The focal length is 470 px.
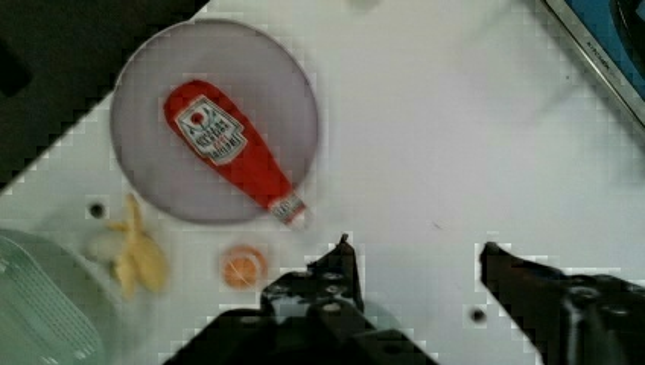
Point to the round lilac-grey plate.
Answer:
(143, 84)

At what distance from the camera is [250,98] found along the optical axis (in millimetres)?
558

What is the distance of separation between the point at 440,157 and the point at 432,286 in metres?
0.158

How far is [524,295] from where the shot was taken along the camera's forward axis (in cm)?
14.5

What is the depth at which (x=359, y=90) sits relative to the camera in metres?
0.574

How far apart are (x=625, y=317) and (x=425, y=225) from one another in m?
0.468

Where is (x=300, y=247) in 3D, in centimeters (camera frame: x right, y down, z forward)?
(-3.6, 8.5, 57.5)

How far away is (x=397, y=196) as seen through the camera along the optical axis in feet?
1.877

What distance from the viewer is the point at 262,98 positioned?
562 millimetres

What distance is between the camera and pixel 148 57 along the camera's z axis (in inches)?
21.41

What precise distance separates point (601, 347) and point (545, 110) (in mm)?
543

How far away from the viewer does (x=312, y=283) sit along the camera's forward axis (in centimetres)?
12.5

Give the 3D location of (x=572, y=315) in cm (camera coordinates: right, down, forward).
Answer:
(6.1, 3.5, 11.9)

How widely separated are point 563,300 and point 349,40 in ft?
1.619

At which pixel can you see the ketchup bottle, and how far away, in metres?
[228, 149], 0.545 metres

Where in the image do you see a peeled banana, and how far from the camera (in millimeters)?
(137, 254), 559 millimeters

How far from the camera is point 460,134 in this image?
0.578 meters
